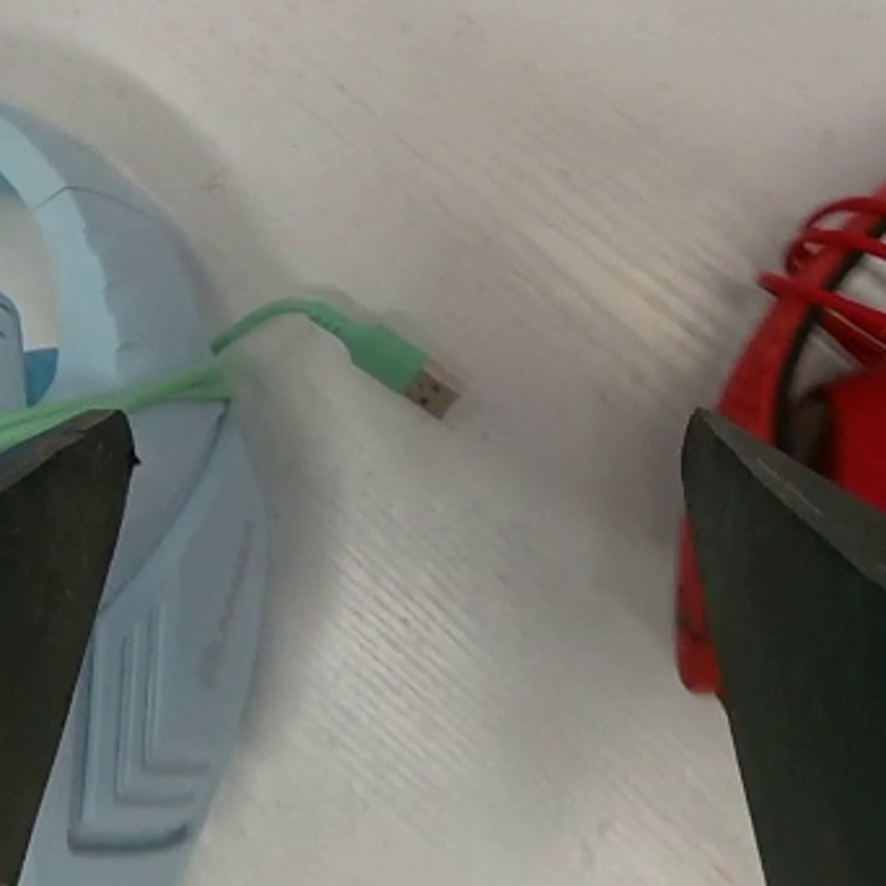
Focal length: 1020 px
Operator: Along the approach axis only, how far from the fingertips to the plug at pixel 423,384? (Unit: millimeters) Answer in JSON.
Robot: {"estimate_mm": 70}
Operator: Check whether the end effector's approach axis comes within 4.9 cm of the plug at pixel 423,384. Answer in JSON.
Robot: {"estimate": false}
